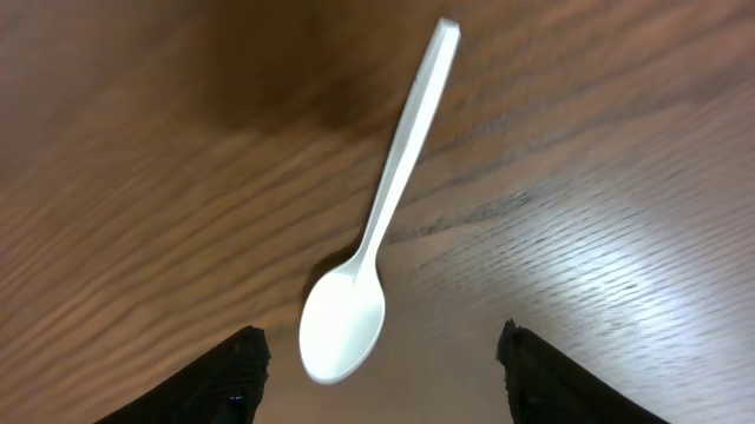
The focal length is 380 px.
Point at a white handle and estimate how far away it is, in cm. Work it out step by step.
Location: (422, 100)
Edges: (365, 258), (452, 21)
Span in pixels = sqrt((452 - 365)^2 + (258 - 21)^2) = 252 px
Real span: about 10.3 cm
Depth = focal length * real span / span in pixels = 380 * 10.3 / 252 = 15.5 cm
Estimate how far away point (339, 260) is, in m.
0.182
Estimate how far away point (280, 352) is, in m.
0.205
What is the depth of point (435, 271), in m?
0.178
